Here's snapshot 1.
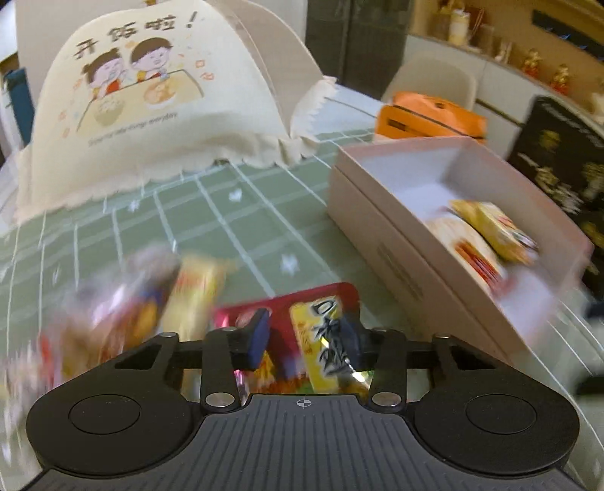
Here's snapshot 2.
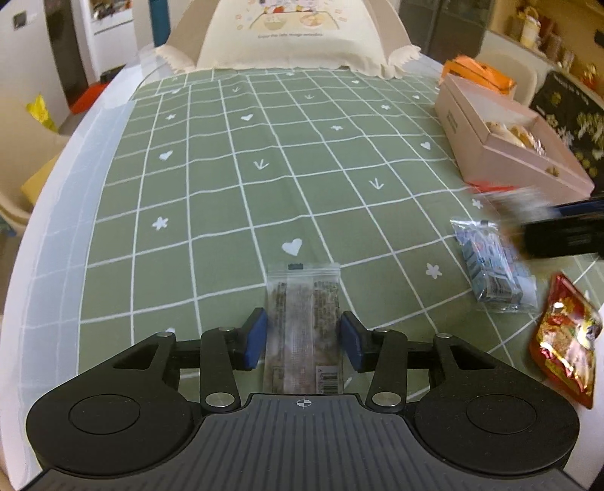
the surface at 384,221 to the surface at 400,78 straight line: 15.8 inches
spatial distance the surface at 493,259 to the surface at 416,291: 2.9 inches
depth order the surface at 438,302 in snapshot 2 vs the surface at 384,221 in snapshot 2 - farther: The surface at 384,221 in snapshot 2
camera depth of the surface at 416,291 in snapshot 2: 7.3 inches
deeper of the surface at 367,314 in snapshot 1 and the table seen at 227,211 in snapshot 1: The table seen at 227,211 in snapshot 1
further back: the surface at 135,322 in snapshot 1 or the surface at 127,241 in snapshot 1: The surface at 127,241 in snapshot 1
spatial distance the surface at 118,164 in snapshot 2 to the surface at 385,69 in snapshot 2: 18.4 inches
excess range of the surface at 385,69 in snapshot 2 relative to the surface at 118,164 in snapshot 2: 7.0 inches
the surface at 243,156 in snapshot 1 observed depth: 12.3 inches
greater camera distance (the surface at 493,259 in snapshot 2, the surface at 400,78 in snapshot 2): The surface at 400,78 in snapshot 2
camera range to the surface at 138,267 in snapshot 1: 7.3 inches
